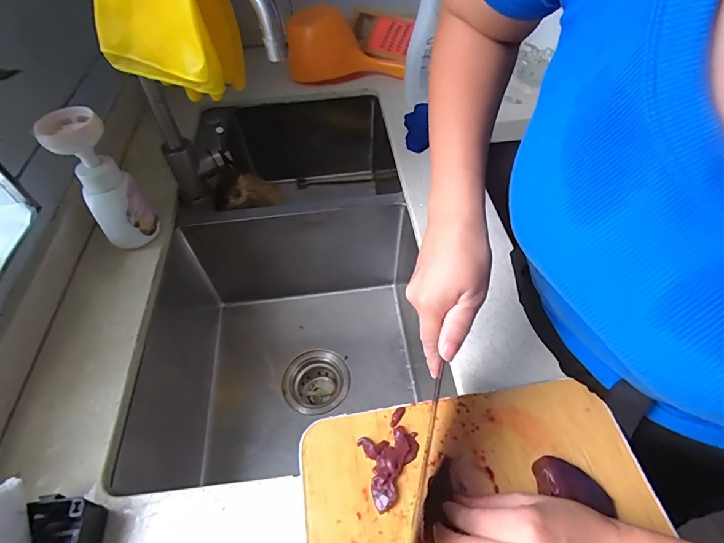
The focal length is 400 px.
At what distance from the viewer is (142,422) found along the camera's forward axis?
0.566 meters

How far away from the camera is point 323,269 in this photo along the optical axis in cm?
74.4

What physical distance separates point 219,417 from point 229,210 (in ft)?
1.033

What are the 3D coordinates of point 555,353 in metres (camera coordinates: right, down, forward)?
(0.201, 0.085, 0.420)

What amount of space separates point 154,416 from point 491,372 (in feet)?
1.541

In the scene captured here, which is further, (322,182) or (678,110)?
(322,182)

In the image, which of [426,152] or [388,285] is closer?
[426,152]

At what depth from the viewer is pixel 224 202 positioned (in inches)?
26.20

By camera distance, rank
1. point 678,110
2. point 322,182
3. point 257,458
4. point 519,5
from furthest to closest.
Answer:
point 322,182 → point 257,458 → point 519,5 → point 678,110

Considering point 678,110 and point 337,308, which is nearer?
point 678,110

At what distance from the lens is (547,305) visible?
0.395 metres

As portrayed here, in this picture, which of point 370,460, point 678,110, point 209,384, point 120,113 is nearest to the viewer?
point 678,110

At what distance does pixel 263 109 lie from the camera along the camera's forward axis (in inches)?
31.93

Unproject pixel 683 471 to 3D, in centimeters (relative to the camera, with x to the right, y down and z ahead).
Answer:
(31.0, 19.3, 38.9)

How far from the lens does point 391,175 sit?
93.3 cm

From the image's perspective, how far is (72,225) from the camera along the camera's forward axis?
0.546 meters

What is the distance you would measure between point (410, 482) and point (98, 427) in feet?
1.044

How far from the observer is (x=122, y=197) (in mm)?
512

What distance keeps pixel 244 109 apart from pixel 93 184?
39.1 centimetres

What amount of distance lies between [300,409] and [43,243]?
414 mm

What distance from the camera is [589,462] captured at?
1.194ft

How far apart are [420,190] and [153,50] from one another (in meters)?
0.381

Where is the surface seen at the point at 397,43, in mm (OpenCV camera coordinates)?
(79, -503, 889)
